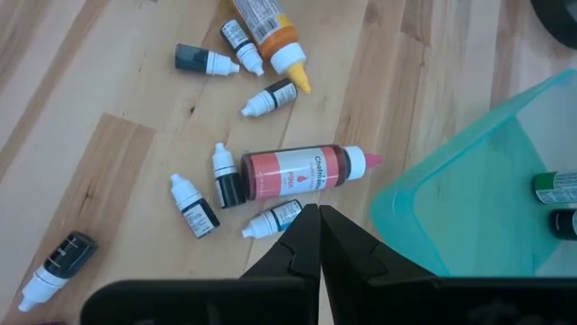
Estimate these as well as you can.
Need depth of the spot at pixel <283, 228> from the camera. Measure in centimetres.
22.3
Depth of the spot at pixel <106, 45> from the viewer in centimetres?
22.3
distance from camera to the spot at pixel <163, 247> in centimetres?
21.0
